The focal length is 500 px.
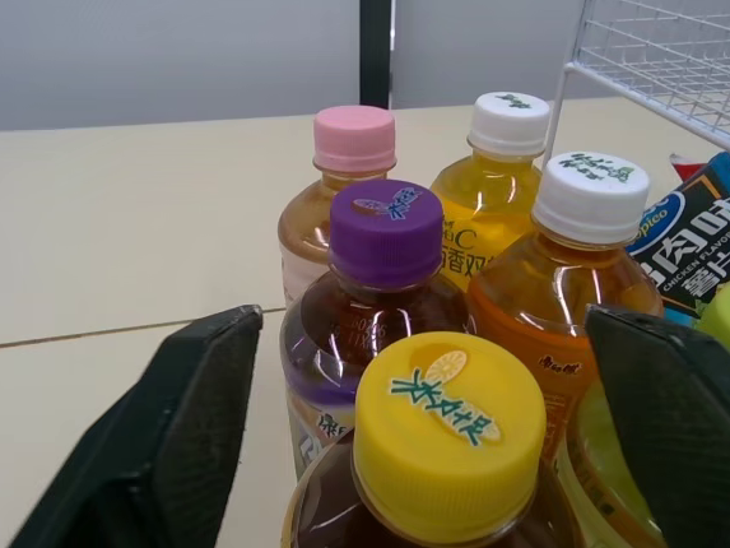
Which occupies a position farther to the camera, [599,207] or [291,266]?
[291,266]

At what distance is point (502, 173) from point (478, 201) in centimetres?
1.4

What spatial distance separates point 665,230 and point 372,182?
0.634 feet

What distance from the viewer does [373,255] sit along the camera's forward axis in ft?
0.40

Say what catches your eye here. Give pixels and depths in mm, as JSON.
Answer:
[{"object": "yellow-capped bottle", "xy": [449, 431], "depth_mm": 71}]

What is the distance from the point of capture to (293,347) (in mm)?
143

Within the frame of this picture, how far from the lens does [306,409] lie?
145mm

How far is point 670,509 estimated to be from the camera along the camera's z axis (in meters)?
0.07

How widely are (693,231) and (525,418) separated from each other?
0.22 metres

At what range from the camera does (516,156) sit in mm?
185

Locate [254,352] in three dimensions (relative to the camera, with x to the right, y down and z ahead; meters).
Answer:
(-0.022, 0.015, 0.100)

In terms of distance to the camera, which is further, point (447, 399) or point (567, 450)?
point (567, 450)

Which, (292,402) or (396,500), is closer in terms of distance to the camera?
(396,500)

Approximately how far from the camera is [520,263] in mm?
154

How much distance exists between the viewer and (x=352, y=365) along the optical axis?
0.13m

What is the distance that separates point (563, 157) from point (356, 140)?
0.221 ft

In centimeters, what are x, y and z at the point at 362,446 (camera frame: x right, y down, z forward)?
(0.0, 2.6, 7.5)

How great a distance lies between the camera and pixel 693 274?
229 millimetres
